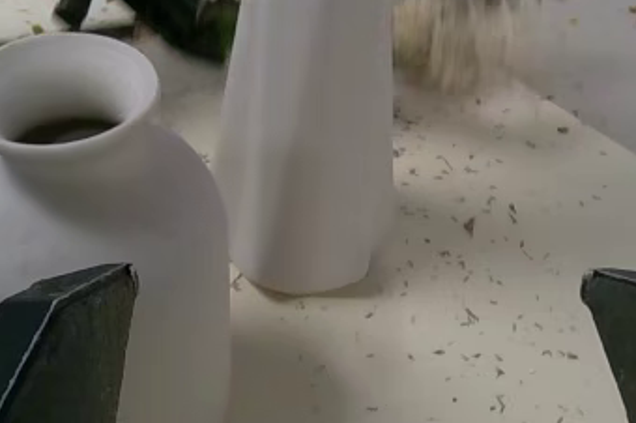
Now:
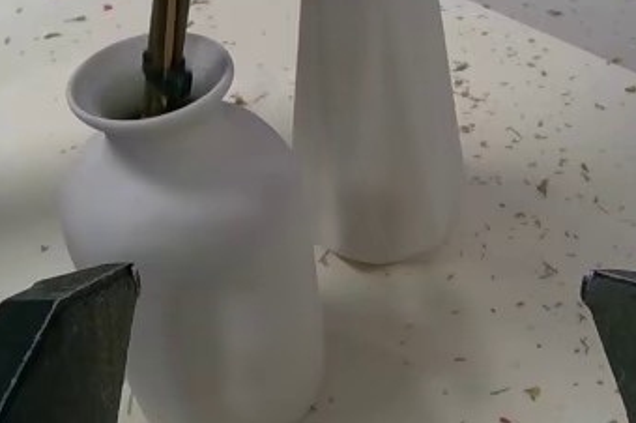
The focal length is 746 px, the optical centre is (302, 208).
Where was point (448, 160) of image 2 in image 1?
[380, 192]
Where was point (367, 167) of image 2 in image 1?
[295, 194]
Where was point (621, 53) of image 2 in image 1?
[555, 90]
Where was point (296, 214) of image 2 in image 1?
[217, 253]
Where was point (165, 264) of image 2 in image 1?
hidden
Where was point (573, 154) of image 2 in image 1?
[502, 192]
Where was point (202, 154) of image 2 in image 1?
[117, 184]
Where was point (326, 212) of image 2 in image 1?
[244, 234]
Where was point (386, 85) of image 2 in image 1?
[326, 110]
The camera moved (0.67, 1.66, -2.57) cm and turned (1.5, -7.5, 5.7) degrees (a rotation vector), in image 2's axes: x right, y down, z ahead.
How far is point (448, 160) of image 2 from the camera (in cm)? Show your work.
Same point in image 1: (380, 192)
Lens distortion: small
Corrected for the turn = (380, 192) rotated by (-1.5, 7.5, -5.7) degrees = (479, 199)
Shift in y = 199 - 160 = 39 px
Pixels from centre = 199 - 208 = -9 px
Depth = (focal length × move down - pixels from centre × move ahead) / shift = (746 × 1.66 - (-9) × (-2.57)) / 39 = (1238.36 - 23.13) / 39 = 1215.23 / 39 = 31.2 cm
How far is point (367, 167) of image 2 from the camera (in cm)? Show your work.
Same point in image 1: (295, 194)
Lens distortion: small
Corrected for the turn = (295, 194) rotated by (-1.5, 7.5, -5.7) degrees = (393, 209)
Shift in y = 209 - 167 = 42 px
Pixels from centre = 209 - 208 = 1 px
Depth = (focal length × move down - pixels from centre × move ahead) / shift = (746 × 1.66 - 1 × (-2.57)) / 42 = (1238.36 - (-2.57)) / 42 = 1240.93 / 42 = 29.5 cm
